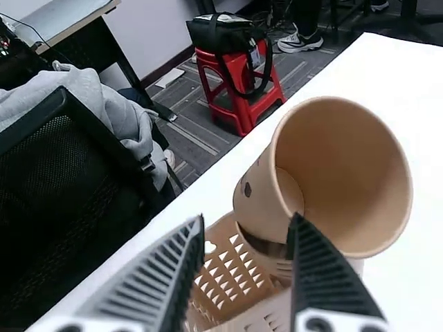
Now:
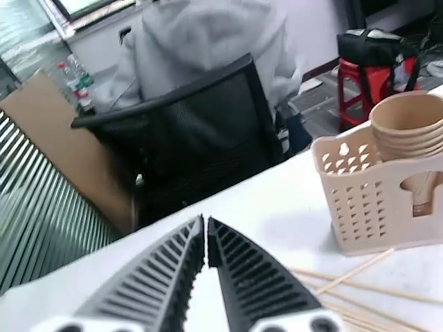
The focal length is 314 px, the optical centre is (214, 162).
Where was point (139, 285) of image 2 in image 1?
on the gripper
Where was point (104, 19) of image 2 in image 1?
out of view
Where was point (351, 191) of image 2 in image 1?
out of view
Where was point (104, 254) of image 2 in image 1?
out of view
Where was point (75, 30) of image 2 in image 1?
out of view
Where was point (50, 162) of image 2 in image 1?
out of view
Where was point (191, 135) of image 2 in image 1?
[15, 212]
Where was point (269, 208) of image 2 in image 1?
hidden
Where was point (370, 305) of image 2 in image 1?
out of view
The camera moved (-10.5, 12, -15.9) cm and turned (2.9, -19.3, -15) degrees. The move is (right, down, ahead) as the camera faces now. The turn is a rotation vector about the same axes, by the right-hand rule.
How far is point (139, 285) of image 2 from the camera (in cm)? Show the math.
In image 1: it moves with the camera, so can't triangulate
Estimated depth ~ 9.0 cm
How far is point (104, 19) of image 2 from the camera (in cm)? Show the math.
In image 1: out of view, so can't triangulate
Estimated depth ~ 225.0 cm
